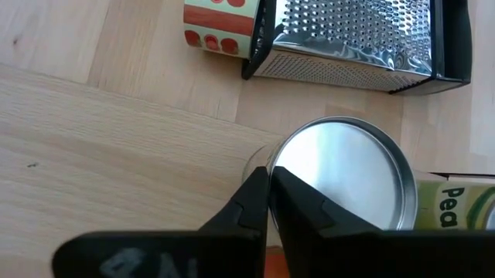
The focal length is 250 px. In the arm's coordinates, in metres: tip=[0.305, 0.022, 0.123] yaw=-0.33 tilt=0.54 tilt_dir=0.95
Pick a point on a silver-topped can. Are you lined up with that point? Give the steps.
Silver-topped can: pixel (339, 174)
Where the gripper would land: (240, 179)
Gap right in the picture ≈ 0.032 m
Gap up in the picture ≈ 0.002 m
Picture right, in the arm's axes = (cos(yaw), sin(yaw)) = (cos(-0.33), sin(-0.33)) = (0.946, -0.324)
Picture up, in the arm's axes = (-sin(yaw), cos(yaw)) = (0.324, 0.946)
Move = gap right × picture right + gap up × picture up = 0.032 × (0.946, -0.324) + 0.002 × (0.324, 0.946) = (0.031, -0.008) m
Goal = tip + move = (0.305, 0.022) + (0.031, -0.008) = (0.336, 0.014) m
Distance to move = √(0.031² + (-0.008)²) = 0.032 m
Lined up (within 0.02 m)? 0.032 ≥ 0.02, so no
